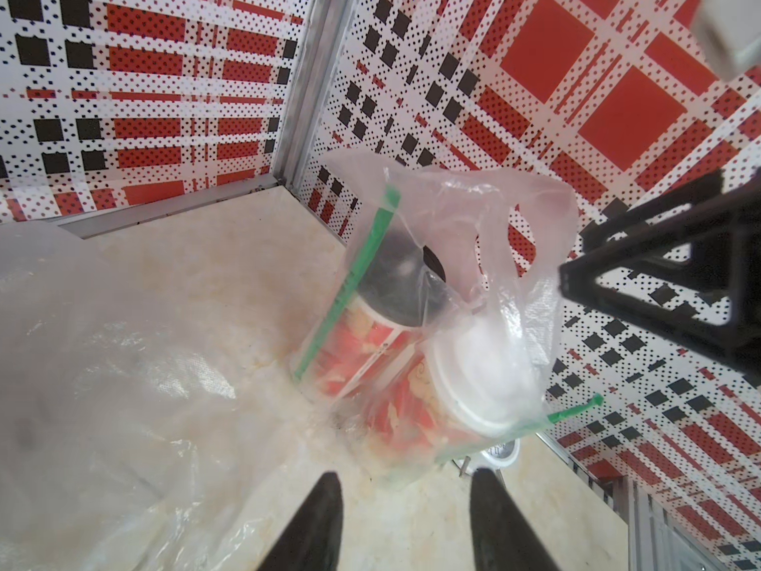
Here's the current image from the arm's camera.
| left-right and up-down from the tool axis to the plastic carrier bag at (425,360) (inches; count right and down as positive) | 0.6, 2.3 |
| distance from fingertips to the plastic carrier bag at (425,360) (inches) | 5.8 |
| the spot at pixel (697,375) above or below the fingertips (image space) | above |
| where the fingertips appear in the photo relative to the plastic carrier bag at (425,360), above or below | below |
